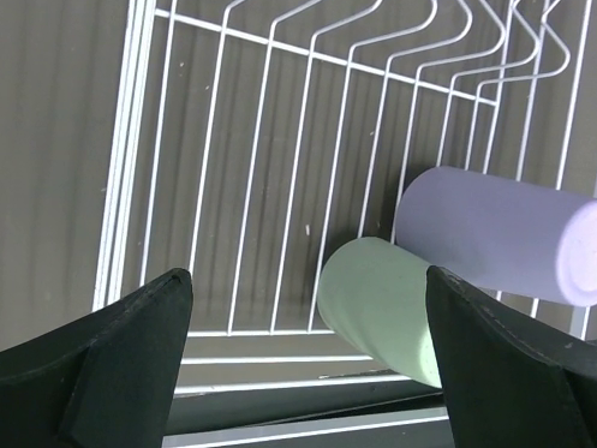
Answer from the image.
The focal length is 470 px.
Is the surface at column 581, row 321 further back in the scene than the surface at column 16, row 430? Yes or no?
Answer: yes
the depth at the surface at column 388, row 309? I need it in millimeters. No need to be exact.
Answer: 269 millimeters
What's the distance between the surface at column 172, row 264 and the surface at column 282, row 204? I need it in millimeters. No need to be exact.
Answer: 85 millimeters
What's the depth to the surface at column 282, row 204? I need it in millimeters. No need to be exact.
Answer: 332 millimeters
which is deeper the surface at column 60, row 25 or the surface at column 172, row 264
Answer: the surface at column 172, row 264
